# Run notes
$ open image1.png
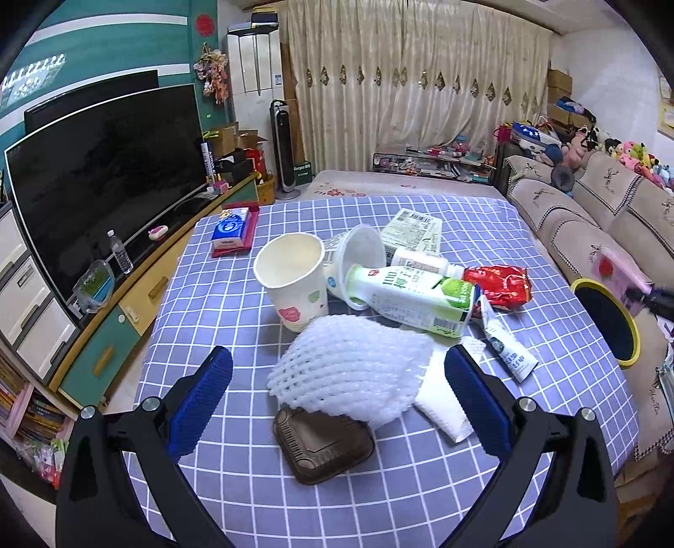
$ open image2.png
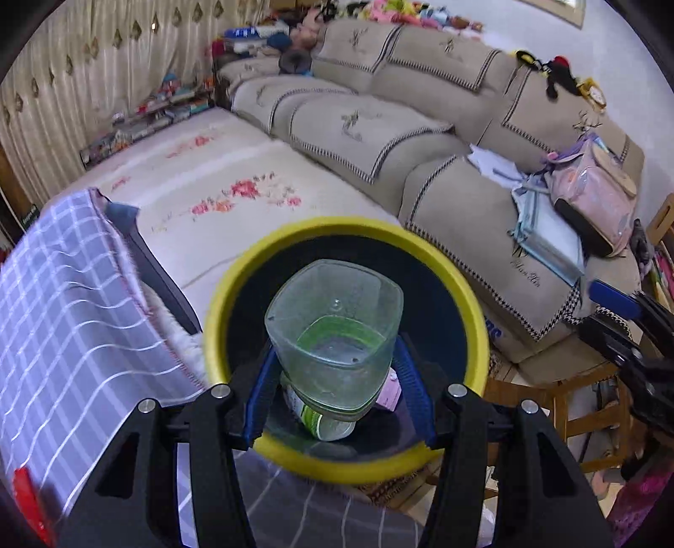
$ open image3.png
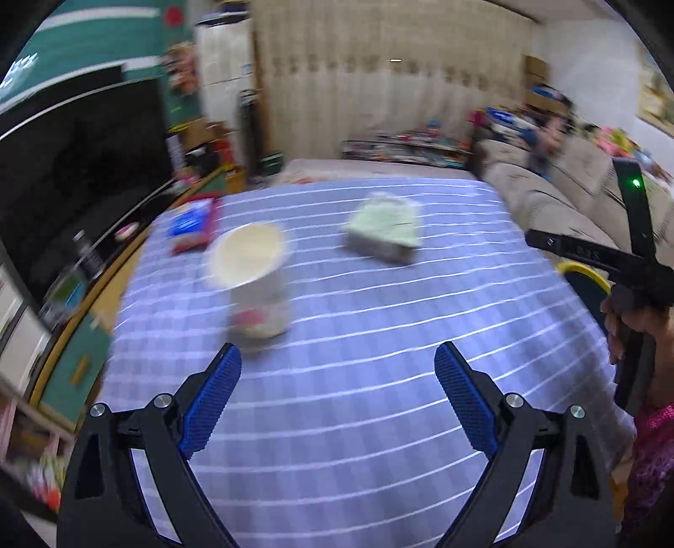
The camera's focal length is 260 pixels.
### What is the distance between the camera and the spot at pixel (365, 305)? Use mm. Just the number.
252

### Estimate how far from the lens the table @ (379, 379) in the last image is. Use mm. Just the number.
193

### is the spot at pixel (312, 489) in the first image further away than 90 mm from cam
yes

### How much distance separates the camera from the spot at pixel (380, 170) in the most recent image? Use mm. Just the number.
2052

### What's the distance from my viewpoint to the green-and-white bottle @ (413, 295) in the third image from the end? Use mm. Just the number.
236

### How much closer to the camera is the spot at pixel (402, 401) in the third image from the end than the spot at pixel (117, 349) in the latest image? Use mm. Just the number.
73

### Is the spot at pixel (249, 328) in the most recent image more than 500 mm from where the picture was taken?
no

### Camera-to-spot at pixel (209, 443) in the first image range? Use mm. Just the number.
172

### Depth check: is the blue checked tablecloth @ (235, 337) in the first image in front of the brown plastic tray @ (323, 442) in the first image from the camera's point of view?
no

